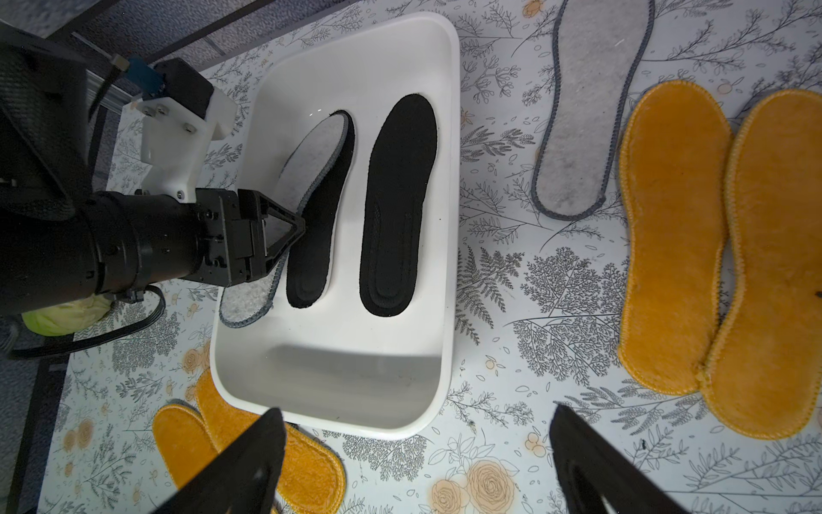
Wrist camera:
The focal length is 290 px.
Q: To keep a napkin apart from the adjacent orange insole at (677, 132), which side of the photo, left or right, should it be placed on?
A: Left
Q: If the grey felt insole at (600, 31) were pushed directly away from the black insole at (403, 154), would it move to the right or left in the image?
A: Right
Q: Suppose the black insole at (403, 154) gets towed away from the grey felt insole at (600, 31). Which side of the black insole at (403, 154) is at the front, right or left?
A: Left
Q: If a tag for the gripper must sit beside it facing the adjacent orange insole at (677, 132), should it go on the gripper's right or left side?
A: Right
